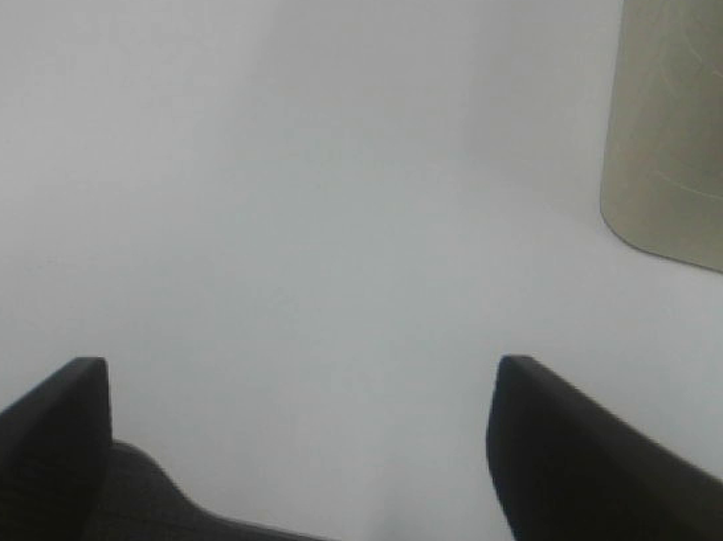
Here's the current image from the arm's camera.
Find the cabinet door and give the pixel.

I'd need a view that shows the cabinet door, and this one doesn't.

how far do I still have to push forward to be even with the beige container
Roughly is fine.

212 mm

